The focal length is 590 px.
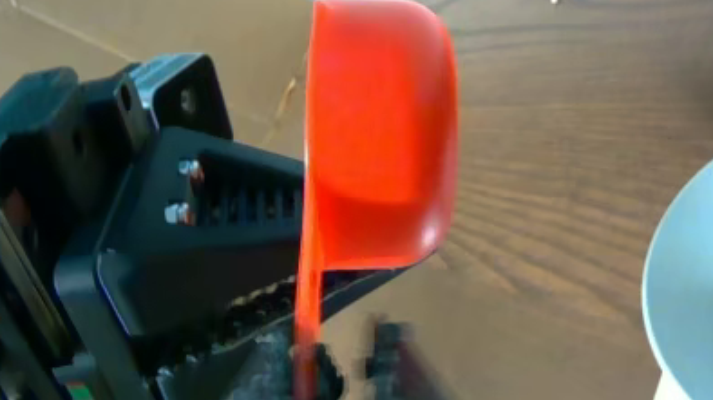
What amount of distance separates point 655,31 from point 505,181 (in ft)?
0.461

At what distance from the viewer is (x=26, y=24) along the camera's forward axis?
737mm

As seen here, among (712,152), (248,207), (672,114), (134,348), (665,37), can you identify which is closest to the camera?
(134,348)

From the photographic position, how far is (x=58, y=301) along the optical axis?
0.397 ft

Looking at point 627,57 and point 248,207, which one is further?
point 627,57

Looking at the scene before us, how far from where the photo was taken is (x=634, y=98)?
382mm

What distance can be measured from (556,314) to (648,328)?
144 mm

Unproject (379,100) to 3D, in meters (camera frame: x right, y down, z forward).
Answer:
(0.004, -0.017, 0.097)

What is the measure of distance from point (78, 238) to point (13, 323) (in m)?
0.021

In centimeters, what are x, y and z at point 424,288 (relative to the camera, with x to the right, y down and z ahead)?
(5.3, 7.1, 48.1)

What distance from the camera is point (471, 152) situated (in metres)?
0.497

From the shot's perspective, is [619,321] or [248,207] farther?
[619,321]

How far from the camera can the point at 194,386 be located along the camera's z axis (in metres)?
0.134

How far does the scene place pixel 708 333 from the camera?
0.781 feet

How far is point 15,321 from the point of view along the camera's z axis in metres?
0.116

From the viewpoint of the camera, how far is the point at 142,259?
0.378ft

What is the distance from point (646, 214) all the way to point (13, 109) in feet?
1.073

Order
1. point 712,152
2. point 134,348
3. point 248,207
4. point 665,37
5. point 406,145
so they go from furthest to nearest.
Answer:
point 665,37 > point 712,152 > point 248,207 > point 134,348 > point 406,145

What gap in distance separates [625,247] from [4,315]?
32.5 centimetres

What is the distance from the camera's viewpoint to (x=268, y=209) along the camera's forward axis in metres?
0.155

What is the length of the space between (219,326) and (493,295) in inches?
12.18

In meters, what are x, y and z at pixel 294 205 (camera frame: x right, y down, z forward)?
(-0.017, 0.001, 0.155)

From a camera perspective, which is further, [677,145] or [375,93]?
[677,145]
